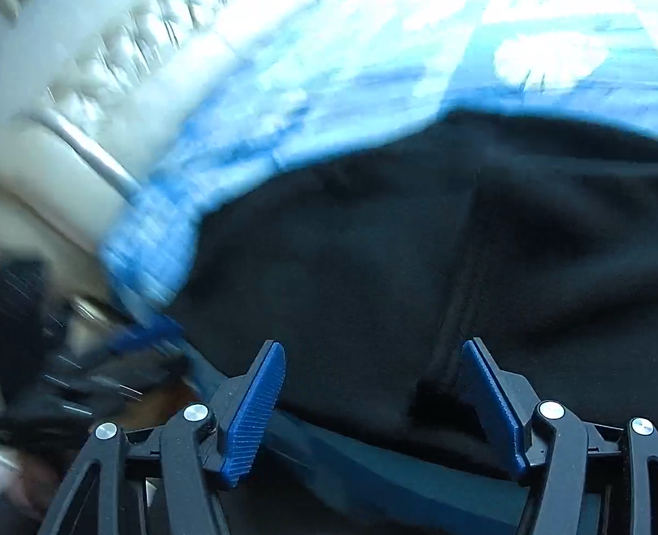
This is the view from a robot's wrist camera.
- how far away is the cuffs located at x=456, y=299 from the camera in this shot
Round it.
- 16 cm
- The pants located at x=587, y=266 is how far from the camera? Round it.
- 12 cm
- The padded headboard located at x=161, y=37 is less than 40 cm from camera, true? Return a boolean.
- false
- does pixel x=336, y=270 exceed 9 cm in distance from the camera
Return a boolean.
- true
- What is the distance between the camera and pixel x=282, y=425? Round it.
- 20 cm
